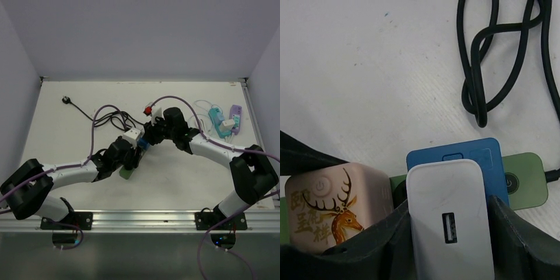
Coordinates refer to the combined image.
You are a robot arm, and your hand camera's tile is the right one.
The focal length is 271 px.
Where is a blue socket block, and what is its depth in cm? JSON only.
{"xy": [489, 154], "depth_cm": 16.8}
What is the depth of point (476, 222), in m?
0.101
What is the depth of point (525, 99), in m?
0.257
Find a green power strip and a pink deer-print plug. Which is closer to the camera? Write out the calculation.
Green power strip: at (524, 182), depth ≈ 22.3 cm
Pink deer-print plug: at (325, 206), depth ≈ 17.3 cm
Comparison: 17.3 < 22.3
Closer to the camera: pink deer-print plug
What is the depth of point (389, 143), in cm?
26.7
